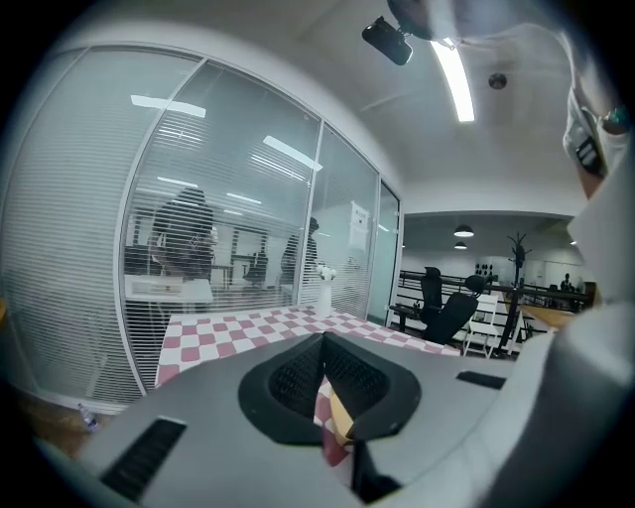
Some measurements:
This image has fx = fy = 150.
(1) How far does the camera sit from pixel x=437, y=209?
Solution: 6.5 feet
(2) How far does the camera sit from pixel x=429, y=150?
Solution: 6.2 feet
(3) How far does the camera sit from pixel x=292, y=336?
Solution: 2.0 feet
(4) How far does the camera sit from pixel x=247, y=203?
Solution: 2.6 feet
